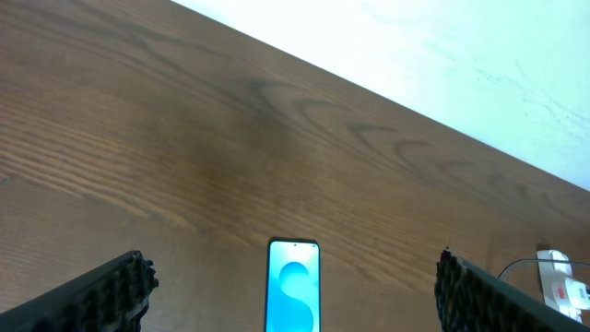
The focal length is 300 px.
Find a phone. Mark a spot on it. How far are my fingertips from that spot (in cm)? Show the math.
Where the fingertips would meet: at (294, 272), depth: about 9.5 cm
Phone: at (291, 313), depth: about 38.4 cm
Ahead = object depth - fingertip depth = 38.4 - 9.5 = 28.9 cm
Right of the fingertips: about -0.7 cm
Down from the fingertips: about 15.5 cm
Distance = sqrt(ahead^2 + right^2 + down^2) = sqrt(28.9^2 + (-0.7)^2 + 15.5^2) = 32.8 cm
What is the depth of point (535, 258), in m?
0.594
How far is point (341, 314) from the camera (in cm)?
41.7
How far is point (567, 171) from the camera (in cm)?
71.1
